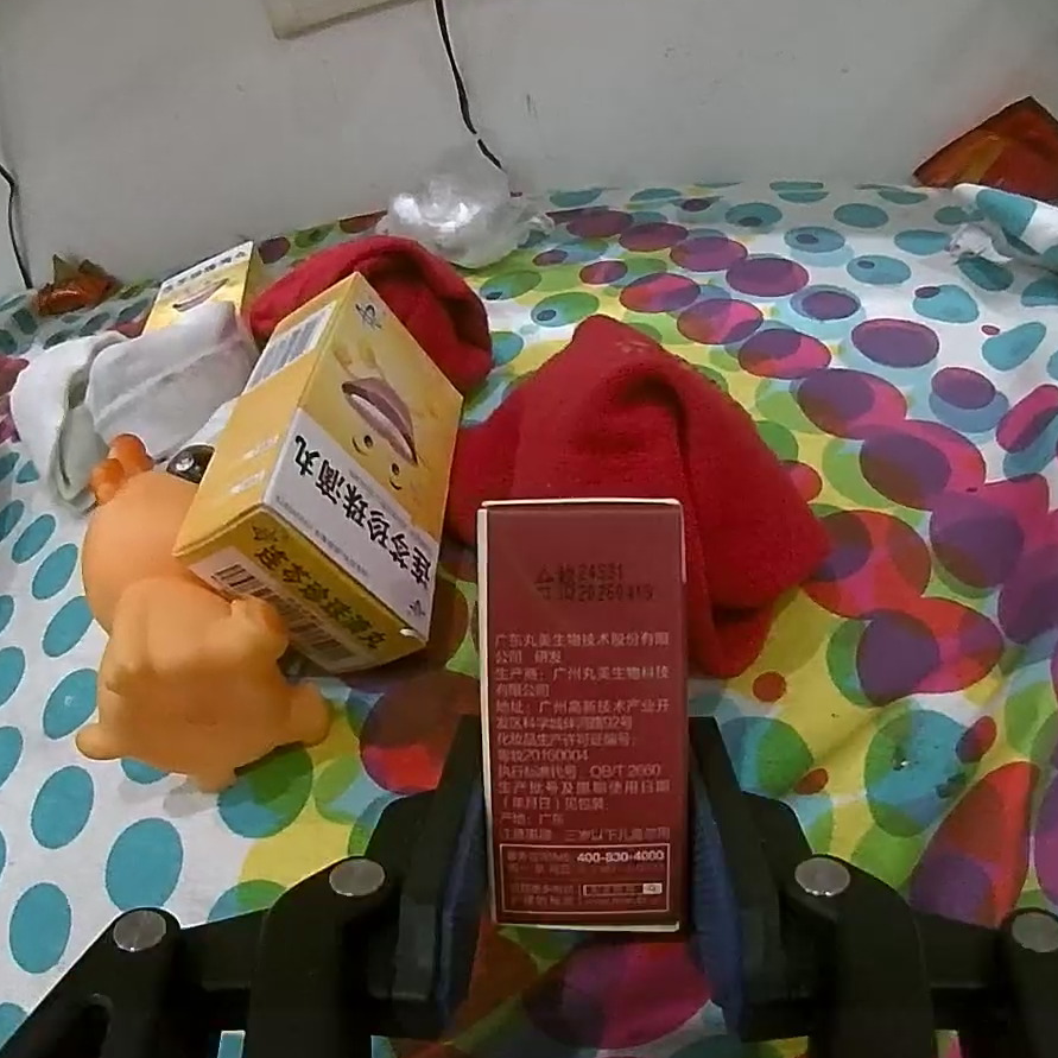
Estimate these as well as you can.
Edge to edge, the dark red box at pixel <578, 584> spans 3 centimetres.
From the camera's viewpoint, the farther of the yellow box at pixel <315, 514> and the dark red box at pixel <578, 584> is the yellow box.
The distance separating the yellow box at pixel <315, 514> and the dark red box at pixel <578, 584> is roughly 6 centimetres.
